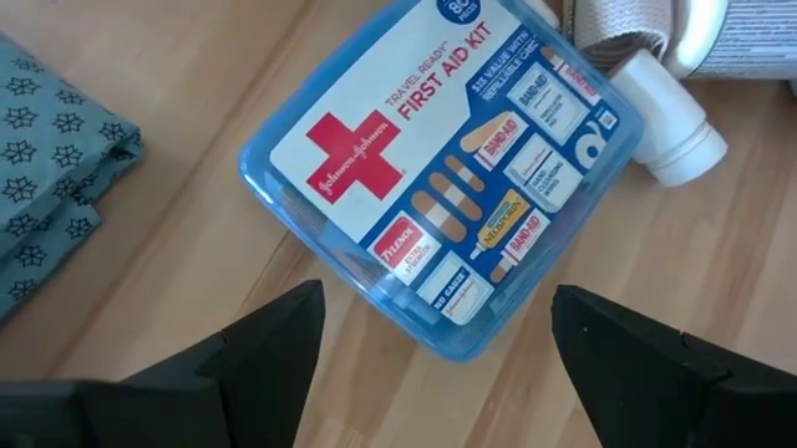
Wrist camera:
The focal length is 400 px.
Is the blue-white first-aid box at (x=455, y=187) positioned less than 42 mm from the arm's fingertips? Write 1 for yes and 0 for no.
0
